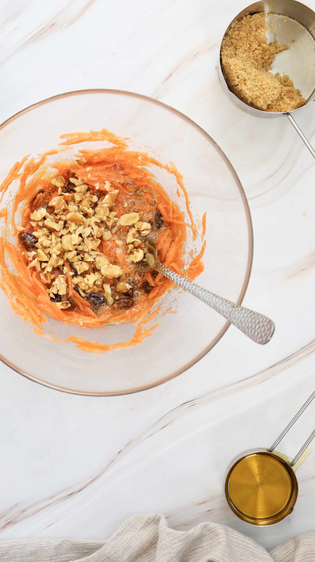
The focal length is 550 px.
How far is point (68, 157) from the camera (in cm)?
45.8
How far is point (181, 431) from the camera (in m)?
0.503
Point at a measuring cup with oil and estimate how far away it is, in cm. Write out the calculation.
Location: (265, 481)
Edge pixels: (242, 520), (314, 391)
Size in pixels = sqrt((314 - 242)^2 + (520 - 391)^2) = 148 px
True size: about 13.1 cm
Depth = focal length * true size / size in pixels = 550 * 13.1 / 148 = 48.7 cm
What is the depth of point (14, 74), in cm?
48.4
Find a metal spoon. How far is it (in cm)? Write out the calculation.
Location: (213, 300)
Edge pixels: (145, 256), (270, 336)
Size in pixels = sqrt((270 - 145)^2 + (336 - 256)^2) = 148 px
True size: about 9.7 cm
Depth = focal length * true size / size in pixels = 550 * 9.7 / 148 = 36.0 cm
